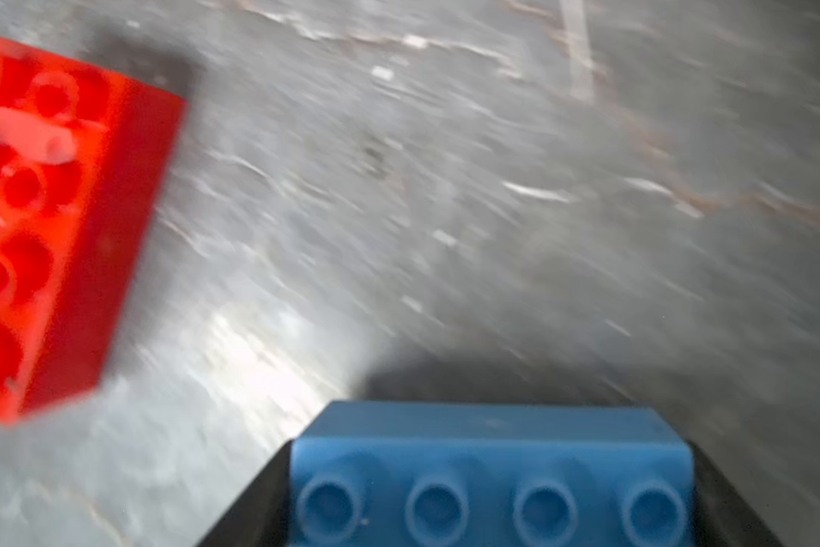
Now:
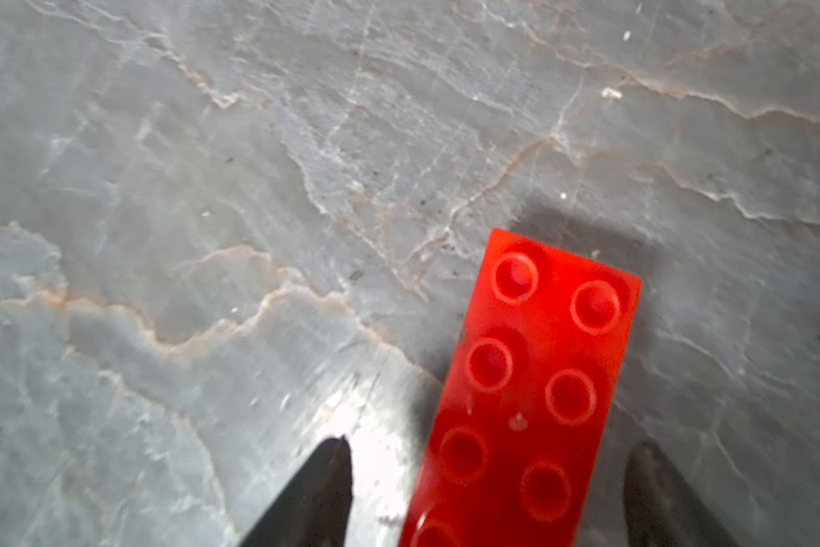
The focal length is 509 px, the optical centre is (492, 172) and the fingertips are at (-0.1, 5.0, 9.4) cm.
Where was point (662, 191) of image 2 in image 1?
[229, 15]
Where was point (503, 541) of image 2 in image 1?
out of view
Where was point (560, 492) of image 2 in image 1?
[6, 280]
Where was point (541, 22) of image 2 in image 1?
out of view
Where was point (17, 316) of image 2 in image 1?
out of view
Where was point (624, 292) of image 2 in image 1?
[95, 84]
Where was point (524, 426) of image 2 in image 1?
out of view
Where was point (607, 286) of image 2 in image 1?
[68, 76]
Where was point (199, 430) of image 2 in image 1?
out of view
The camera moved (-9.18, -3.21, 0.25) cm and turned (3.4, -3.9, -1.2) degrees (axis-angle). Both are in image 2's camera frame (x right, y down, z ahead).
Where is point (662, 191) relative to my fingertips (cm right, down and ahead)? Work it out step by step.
Same point in image 1: (229, 15)
Lens distortion: small
With the camera's turn undone = (229, 15) rotated by (-3.4, 3.9, 1.2) degrees = (278, 47)
Parallax in x = 278 - 662 = -384 px
Pixels from centre = 278 - 492 = -214 px
Depth = (focal length * move right - pixels from centre * move ahead) / parallax = (509 * (-9.18) - (-214) * 0.25) / (-384) = (-4672.62 - (-53.5)) / (-384) = -4619.12 / (-384) = 12.0 cm
Right of the camera = (x - centre x) * depth / focal length = (662 - 492) * 12.0 / 509 = 4.0 cm
Down from the camera = (y - centre y) * depth / focal length = (191 - 172) * 12.0 / 509 = 0.4 cm
Offset = (right, down, depth) - fingertips = (4.0, 0.4, 12.0) - (-0.1, 5.0, 9.4) = (4.1, -4.6, 2.6) cm
Between the fingers? no
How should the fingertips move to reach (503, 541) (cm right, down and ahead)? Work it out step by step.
Same point in image 1: out of view, so can't triangulate
Depth by eye: about 9.3 cm
Right of the camera: about 0.2 cm
Down from the camera: about 6.3 cm
Offset = (right, down, depth) - fingertips = (0.2, 6.3, 9.3) - (-0.1, 5.0, 9.4) = (0.3, 1.3, -0.1) cm
Between the fingers? maybe
